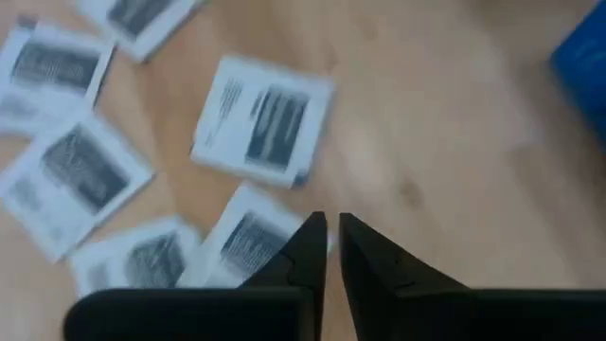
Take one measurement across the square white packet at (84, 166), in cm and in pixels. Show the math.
True size ≈ 5.6 cm
Edge pixels: (22, 222), (120, 136)
Size in the image = √((120 − 22)² + (222 − 136)²) = 130 px
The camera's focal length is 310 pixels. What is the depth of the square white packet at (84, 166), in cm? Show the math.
Distance from the camera = focal length × true size ÷ size in the image = 310 × 5.6 ÷ 130 = 13.4 cm
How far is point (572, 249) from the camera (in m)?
0.141
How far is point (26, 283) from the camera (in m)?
0.132
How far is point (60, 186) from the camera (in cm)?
13.8
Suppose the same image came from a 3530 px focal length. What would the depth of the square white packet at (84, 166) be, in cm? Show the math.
Distance from the camera = focal length × true size ÷ size in the image = 3530 × 5.6 ÷ 130 = 152.1 cm
